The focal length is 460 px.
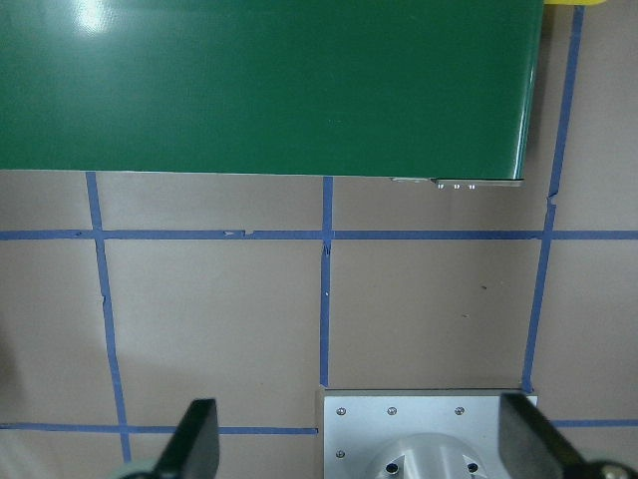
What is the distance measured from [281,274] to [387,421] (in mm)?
219

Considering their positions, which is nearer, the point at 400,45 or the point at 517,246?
the point at 400,45

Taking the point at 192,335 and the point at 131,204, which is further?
the point at 192,335

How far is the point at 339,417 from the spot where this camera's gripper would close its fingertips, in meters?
0.418

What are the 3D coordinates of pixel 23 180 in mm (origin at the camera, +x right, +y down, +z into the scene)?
(-309, -62, 480)

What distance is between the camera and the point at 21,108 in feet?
1.275

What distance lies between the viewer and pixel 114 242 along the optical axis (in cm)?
50.0

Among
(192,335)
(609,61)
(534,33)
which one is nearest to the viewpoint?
(534,33)

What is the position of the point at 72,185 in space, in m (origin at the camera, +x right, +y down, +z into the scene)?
(-0.259, -0.057, 0.482)

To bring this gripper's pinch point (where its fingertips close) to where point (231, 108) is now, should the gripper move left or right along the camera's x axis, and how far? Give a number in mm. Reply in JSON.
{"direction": "left", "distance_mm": 87}

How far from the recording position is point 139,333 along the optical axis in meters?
0.531

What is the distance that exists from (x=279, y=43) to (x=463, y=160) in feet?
0.600

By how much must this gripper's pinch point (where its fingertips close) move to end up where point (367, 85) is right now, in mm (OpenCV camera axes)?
(27, -186, 227)

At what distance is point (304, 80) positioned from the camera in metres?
0.386

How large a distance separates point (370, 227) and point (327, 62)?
0.593ft

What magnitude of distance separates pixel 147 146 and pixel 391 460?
43.6 centimetres

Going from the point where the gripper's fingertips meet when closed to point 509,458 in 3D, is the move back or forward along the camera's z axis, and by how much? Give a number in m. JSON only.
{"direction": "back", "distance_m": 0.023}

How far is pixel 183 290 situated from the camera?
1.693ft

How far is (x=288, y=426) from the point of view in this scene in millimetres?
567

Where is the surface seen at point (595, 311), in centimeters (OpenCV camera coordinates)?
(31.1, 8.2, 52.4)

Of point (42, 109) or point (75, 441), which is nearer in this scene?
point (42, 109)

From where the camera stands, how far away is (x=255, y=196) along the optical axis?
1.594 ft

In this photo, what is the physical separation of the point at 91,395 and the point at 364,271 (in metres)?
0.359

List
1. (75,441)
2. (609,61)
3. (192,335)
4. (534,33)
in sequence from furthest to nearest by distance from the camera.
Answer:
1. (75,441)
2. (192,335)
3. (609,61)
4. (534,33)

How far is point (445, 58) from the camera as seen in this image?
381 millimetres

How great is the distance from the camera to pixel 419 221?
494 millimetres

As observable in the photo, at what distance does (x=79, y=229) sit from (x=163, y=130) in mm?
180
